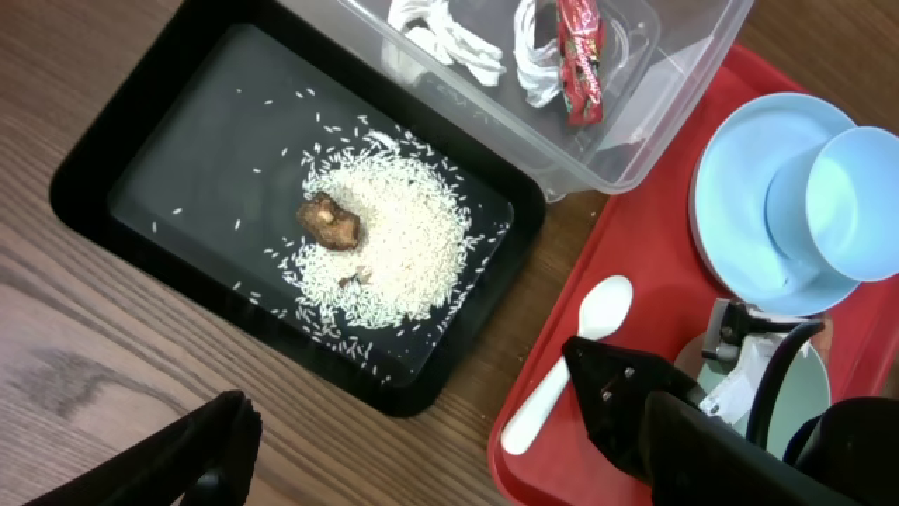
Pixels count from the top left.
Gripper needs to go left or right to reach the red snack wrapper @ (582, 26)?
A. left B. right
B
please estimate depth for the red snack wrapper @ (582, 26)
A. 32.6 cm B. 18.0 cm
A
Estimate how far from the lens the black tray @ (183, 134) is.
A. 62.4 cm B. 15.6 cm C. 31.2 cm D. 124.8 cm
C
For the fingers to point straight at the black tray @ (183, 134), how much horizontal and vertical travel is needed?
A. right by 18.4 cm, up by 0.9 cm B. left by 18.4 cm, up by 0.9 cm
B
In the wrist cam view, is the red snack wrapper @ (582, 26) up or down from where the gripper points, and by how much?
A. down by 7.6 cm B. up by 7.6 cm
B
